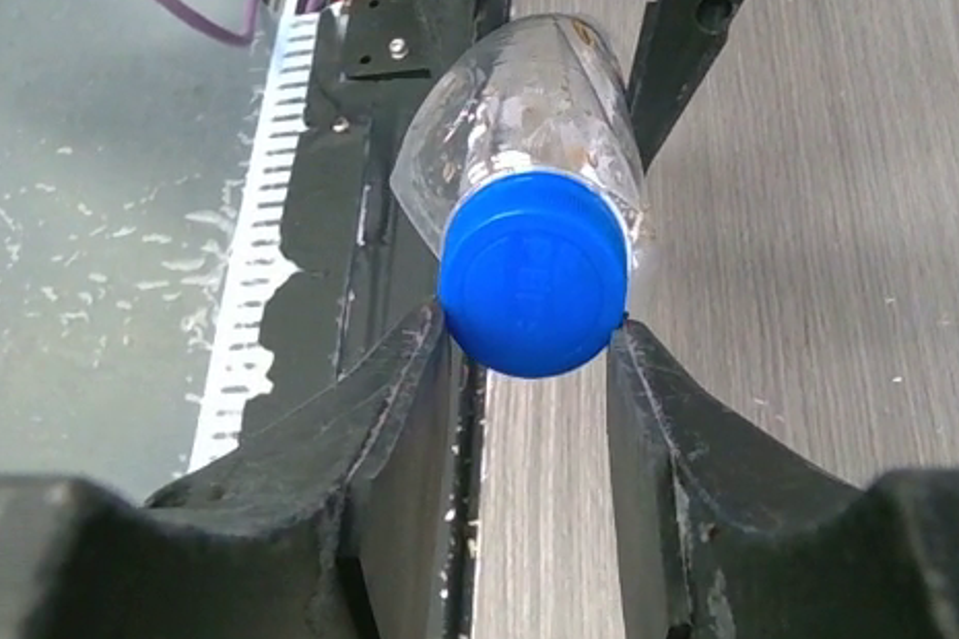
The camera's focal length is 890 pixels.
The bottle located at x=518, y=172 won't move. To reach it, does the blue cap located at x=531, y=285 go up or down in the image? up
Quick check: is the blue cap located at x=531, y=285 narrow enough for fingers that open to 6 cm? Reply YES or NO. YES
